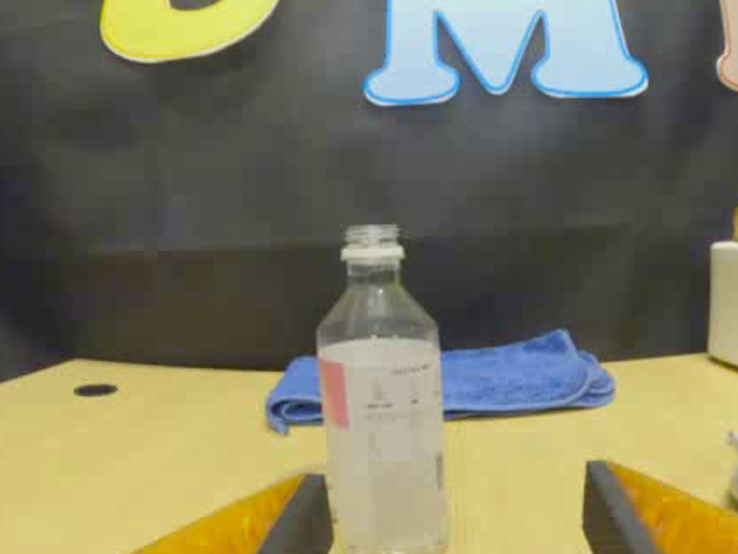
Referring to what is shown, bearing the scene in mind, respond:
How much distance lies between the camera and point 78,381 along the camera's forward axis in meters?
0.699

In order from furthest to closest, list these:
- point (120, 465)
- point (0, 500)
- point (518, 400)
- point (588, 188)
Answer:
point (588, 188)
point (518, 400)
point (120, 465)
point (0, 500)

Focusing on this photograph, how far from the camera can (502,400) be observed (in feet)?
1.768

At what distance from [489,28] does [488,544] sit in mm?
674

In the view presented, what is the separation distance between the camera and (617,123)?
659 mm

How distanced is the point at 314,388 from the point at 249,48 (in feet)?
1.684

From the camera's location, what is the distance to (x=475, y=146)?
682 mm

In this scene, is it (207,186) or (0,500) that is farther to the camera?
(207,186)

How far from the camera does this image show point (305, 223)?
71.2 cm

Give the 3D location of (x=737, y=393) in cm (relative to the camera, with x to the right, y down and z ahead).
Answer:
(37.9, 14.8, 48.4)

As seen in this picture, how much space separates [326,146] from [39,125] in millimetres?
475

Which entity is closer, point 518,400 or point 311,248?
point 518,400

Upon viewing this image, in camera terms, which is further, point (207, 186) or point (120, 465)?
point (207, 186)

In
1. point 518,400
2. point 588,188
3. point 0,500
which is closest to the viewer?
point 0,500

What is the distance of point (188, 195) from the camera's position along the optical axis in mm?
726

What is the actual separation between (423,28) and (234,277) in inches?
17.83

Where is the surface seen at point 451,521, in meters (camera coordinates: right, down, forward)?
(0.049, 0.182, 0.331)

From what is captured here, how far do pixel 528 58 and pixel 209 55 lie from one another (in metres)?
0.441

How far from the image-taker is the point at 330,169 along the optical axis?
2.307ft

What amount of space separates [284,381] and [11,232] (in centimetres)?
54.1

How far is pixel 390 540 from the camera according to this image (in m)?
0.274

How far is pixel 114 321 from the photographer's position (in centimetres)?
76.7

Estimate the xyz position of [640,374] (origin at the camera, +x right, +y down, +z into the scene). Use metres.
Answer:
(0.327, 0.141, 0.618)
